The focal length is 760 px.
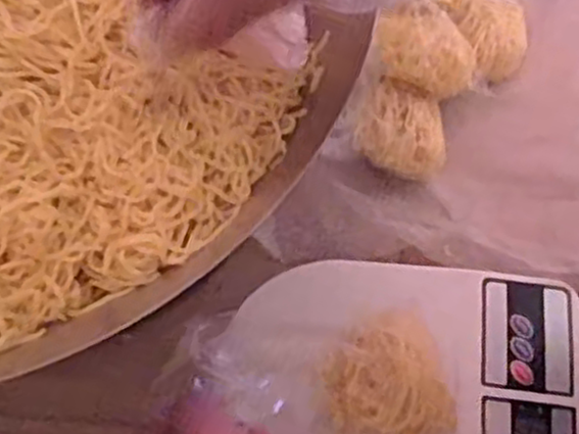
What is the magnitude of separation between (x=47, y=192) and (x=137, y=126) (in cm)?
4.9

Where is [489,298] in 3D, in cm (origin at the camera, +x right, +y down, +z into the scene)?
(12.5, 5.1, 47.3)

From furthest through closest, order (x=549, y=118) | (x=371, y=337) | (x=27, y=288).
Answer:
(x=549, y=118) → (x=371, y=337) → (x=27, y=288)

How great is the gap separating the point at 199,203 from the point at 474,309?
8.29 inches

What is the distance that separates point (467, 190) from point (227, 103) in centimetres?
23.4

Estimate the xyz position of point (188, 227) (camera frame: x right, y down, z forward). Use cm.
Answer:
(-4.5, 0.5, 33.8)

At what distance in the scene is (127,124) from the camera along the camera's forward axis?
1.117ft

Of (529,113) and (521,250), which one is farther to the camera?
(529,113)

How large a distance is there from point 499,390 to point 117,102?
0.909ft

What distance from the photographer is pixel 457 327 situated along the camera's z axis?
1.524 ft

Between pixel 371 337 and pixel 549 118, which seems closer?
pixel 371 337

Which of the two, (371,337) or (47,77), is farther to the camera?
(371,337)

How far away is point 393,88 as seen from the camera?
52.4cm

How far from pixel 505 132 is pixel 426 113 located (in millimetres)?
67

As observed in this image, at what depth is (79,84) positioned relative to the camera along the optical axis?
34.1 cm

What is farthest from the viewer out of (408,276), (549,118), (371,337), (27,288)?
(549,118)

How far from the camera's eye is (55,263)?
1.073ft

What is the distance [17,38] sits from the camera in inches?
13.01

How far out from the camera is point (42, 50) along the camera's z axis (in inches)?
13.27

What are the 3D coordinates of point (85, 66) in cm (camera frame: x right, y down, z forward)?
(-9.1, -6.7, 34.1)

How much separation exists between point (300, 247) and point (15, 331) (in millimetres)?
237

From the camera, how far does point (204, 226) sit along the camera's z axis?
1.123 feet

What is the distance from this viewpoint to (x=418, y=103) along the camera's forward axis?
0.52 m
